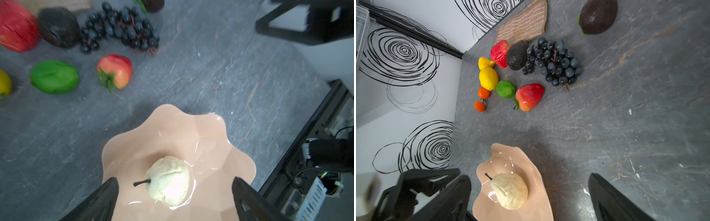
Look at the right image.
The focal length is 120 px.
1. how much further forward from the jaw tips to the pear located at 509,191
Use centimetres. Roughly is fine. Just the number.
10
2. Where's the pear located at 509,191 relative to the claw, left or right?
left
